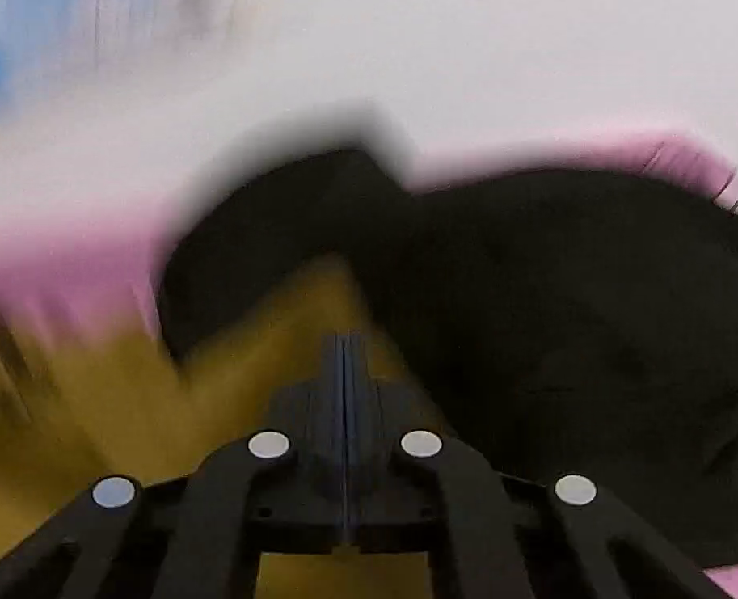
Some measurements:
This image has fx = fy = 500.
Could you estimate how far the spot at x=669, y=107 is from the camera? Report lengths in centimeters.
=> 22.9 centimeters.
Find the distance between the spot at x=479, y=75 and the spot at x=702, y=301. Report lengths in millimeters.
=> 151 millimeters.
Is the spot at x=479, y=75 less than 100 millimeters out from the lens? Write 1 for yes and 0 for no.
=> 0
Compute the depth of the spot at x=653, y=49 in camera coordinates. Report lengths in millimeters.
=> 205 millimeters.
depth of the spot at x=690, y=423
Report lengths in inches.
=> 5.9 inches.
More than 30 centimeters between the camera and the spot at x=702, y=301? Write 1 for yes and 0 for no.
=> 0
